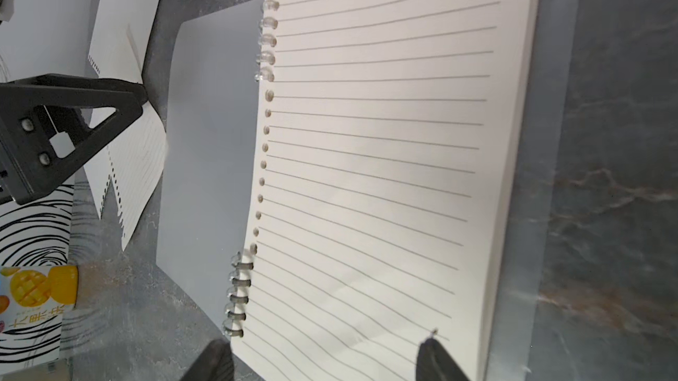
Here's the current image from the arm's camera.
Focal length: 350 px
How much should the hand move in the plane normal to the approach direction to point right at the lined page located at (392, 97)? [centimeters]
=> It's 2.8 cm right and 4.1 cm up.
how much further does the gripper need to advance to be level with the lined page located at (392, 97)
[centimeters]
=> Something like 8.6 cm.
